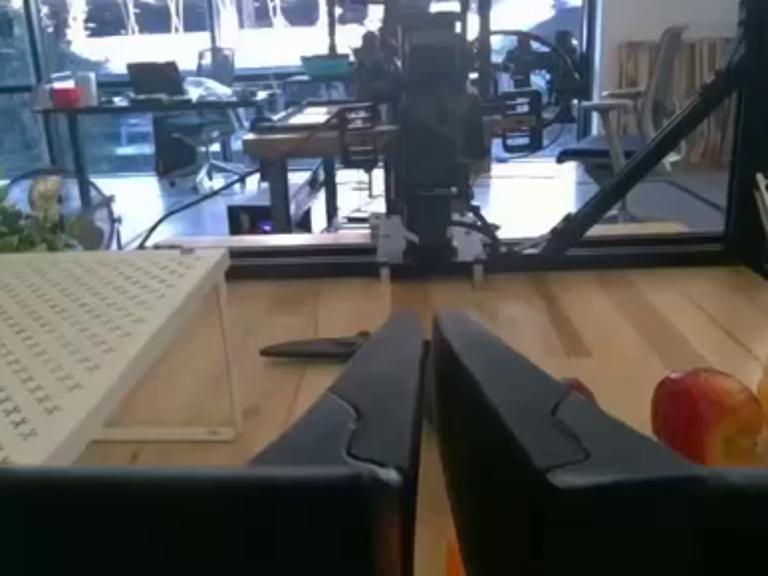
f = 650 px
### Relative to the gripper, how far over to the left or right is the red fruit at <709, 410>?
Right by 0.184 m

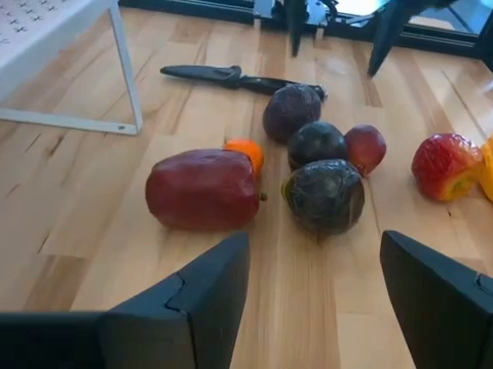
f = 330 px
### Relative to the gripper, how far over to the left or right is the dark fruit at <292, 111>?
Left by 0.010 m

